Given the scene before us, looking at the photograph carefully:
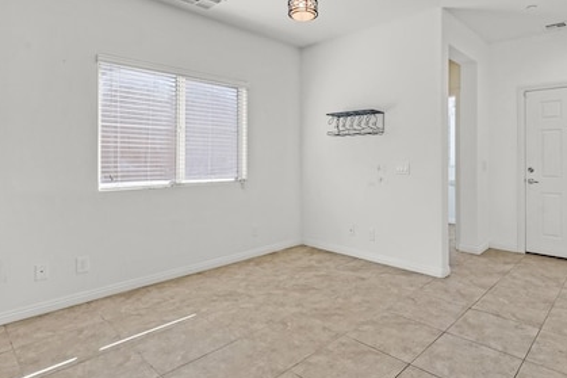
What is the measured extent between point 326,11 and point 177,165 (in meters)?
2.19

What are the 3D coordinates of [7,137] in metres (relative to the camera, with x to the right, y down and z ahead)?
(-1.98, -0.40, 3.02)

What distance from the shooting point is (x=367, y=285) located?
3.51 meters

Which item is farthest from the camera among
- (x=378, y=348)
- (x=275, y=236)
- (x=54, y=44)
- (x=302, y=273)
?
(x=275, y=236)

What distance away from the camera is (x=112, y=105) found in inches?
137

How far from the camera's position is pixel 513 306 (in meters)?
2.85

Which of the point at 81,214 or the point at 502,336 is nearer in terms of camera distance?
the point at 502,336

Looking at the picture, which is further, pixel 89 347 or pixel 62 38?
pixel 62 38

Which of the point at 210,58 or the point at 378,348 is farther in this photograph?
the point at 210,58

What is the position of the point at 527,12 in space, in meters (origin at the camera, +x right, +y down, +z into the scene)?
(2.49, -1.80, 3.32)

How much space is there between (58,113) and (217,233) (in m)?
1.85

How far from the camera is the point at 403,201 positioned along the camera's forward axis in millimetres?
3894

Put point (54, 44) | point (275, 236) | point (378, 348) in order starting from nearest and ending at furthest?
point (378, 348) → point (54, 44) → point (275, 236)

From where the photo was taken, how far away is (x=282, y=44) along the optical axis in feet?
15.4

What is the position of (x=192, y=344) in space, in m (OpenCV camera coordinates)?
(-0.56, 0.99, 2.63)

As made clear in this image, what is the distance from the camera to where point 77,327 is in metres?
2.99

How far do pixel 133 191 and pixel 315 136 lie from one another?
7.42 ft

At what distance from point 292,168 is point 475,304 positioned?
278 cm

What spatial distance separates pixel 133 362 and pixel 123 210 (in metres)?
1.50

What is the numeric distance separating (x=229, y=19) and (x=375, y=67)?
1.70 metres

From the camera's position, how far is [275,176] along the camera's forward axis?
15.8ft

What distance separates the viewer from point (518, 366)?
2092 mm

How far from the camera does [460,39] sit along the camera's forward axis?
12.3ft
